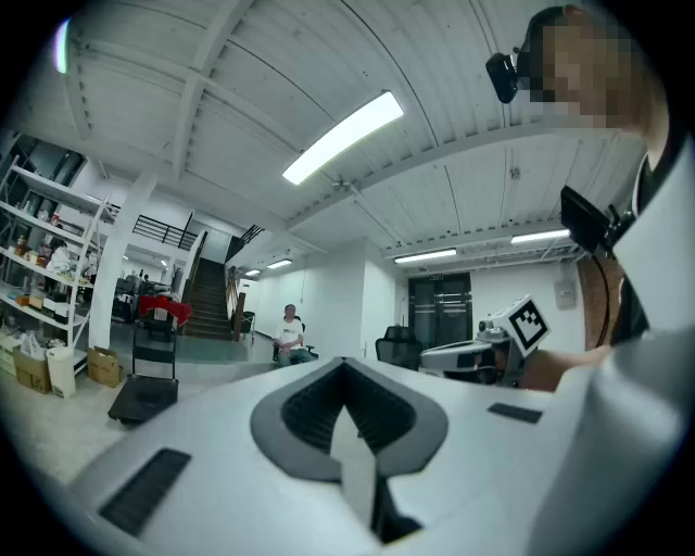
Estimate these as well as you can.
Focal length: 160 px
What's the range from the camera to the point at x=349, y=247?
Roughly 358.4 centimeters

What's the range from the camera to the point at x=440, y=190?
Roughly 188.5 centimeters

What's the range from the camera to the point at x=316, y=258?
Roughly 422.5 centimeters

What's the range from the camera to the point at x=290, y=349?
Roughly 239.3 centimeters

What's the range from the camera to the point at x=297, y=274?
Roughly 465.4 centimeters

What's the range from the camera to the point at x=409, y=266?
Roughly 475.0 centimeters

